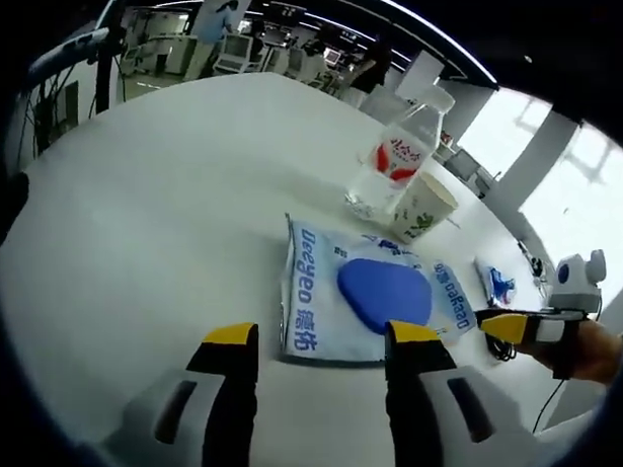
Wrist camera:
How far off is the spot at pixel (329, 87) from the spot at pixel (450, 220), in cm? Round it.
~275cm

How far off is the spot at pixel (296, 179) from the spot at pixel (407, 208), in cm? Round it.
~14cm

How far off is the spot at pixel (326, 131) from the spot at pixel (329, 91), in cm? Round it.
~260cm

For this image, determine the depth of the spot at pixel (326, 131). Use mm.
It's 422mm away.

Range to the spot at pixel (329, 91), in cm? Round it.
Approximately 240cm.

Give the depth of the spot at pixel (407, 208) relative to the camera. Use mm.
Roughly 234mm from the viewpoint.

